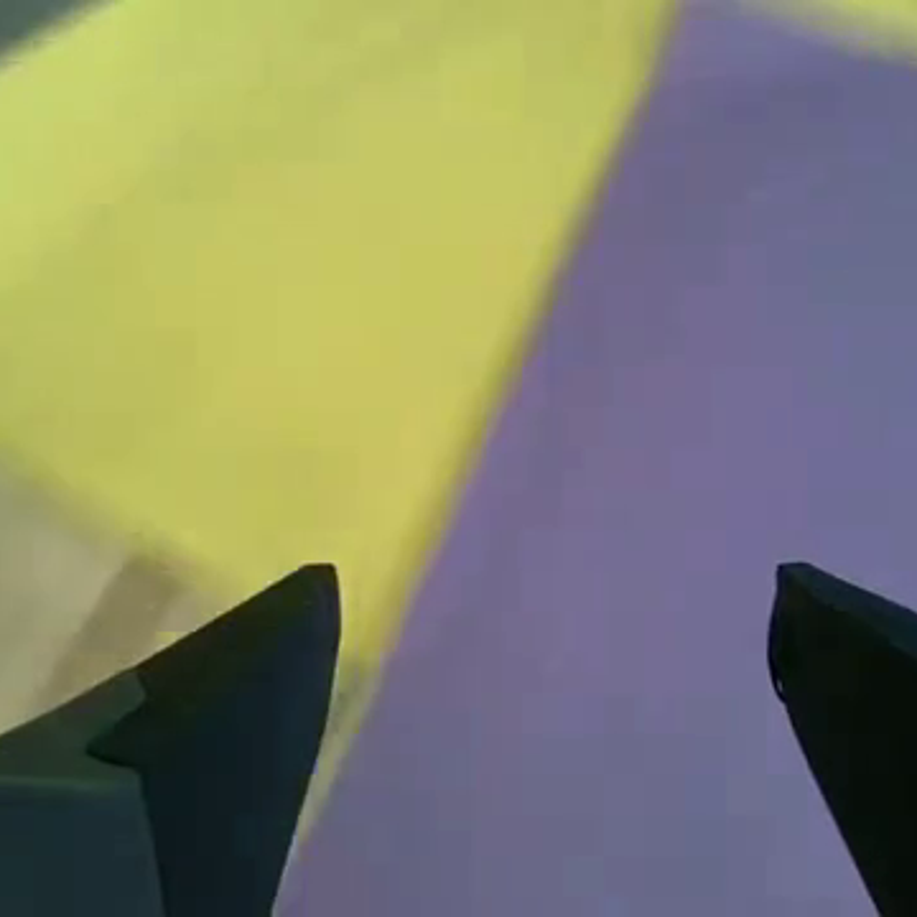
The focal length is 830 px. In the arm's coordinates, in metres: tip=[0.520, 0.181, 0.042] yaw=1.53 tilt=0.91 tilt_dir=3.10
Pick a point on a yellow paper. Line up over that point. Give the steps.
Yellow paper: pixel (184, 255)
Where the gripper would land: (542, 707)
Gap right in the picture: about -0.087 m
Gap up in the picture: about 0.115 m
Picture right, in the arm's axes = (cos(yaw), sin(yaw)) = (cos(1.53), sin(1.53)) = (0.041, 0.999)
Picture up, in the arm's axes = (-sin(yaw), cos(yaw)) = (-0.999, 0.041)
Move = gap right * picture right + gap up * picture up = -0.087 * (0.041, 0.999) + 0.115 * (-0.999, 0.041) = (-0.118, -0.082) m
New position = tip + move = (0.520, 0.181) + (-0.118, -0.082) = (0.402, 0.099) m
Distance to move = sqrt((-0.118)^2 + (-0.082)^2) = 0.144 m
Lined up before the move (within 0.02 m)? 0.144 >= 0.02, so no
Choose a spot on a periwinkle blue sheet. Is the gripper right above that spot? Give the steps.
Periwinkle blue sheet: pixel (915, 368)
Where the gripper would land: (542, 707)
Gap right in the picture: about 0.089 m
Gap up in the picture: about 0.077 m
Picture right, in the arm's axes = (cos(yaw), sin(yaw)) = (cos(1.53), sin(1.53)) = (0.041, 0.999)
Picture up, in the arm's axes = (-sin(yaw), cos(yaw)) = (-0.999, 0.041)
Move = gap right * picture right + gap up * picture up = 0.089 * (0.041, 0.999) + 0.077 * (-0.999, 0.041) = (-0.073, 0.092) m
New position = tip + move = (0.520, 0.181) + (-0.073, 0.092) = (0.447, 0.273) m
Distance to move = sqrt((-0.073)^2 + 0.092^2) = 0.117 m
Lined up (within 0.02 m)? 0.117 >= 0.02, so no
